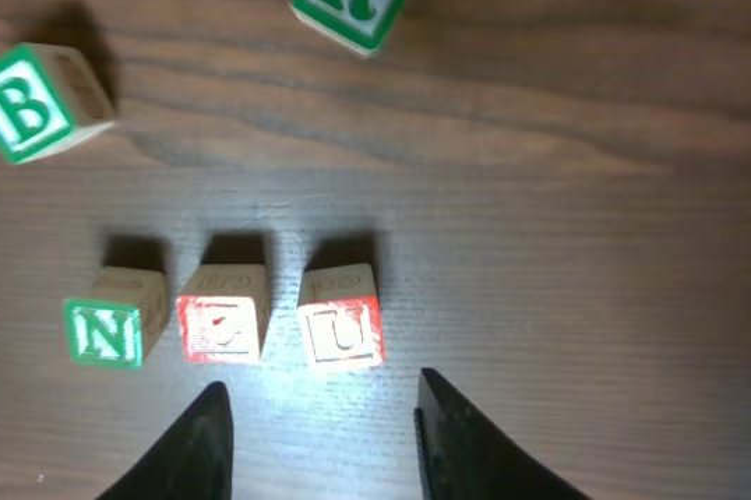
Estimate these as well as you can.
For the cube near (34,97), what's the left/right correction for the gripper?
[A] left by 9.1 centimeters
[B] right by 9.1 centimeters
A
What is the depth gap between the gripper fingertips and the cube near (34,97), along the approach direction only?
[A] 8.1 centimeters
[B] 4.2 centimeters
A
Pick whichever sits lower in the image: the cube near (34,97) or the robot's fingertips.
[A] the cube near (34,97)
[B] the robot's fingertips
B
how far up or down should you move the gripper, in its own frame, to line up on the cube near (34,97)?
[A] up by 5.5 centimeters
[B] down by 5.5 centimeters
A
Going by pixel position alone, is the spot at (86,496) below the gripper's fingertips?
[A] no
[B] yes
B
